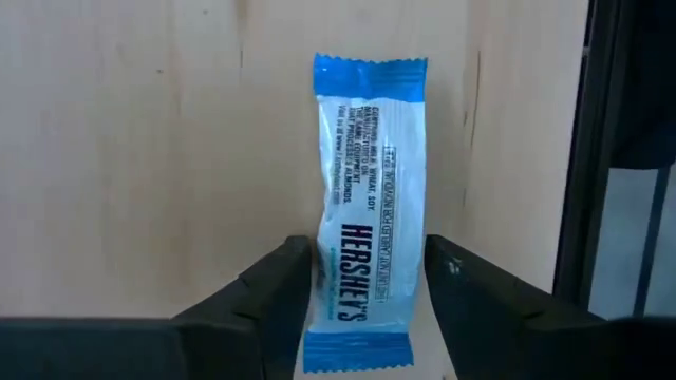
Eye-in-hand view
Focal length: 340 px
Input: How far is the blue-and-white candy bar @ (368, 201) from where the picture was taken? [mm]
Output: 92 mm
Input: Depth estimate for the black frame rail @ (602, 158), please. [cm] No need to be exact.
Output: 13 cm
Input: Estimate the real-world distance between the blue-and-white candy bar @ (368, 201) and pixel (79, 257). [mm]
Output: 75 mm
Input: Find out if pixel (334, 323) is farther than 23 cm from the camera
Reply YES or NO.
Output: NO
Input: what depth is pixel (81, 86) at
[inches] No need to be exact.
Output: 3 in
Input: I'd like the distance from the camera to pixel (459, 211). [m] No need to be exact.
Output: 0.12 m
